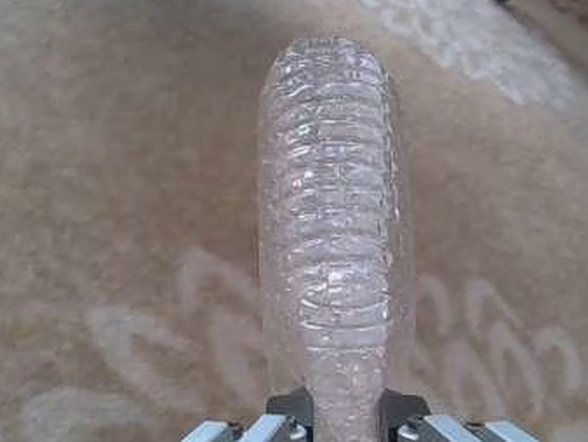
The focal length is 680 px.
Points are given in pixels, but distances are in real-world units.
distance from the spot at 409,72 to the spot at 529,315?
approx. 26.6 cm
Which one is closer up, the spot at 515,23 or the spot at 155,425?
the spot at 155,425
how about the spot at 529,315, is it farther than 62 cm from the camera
no
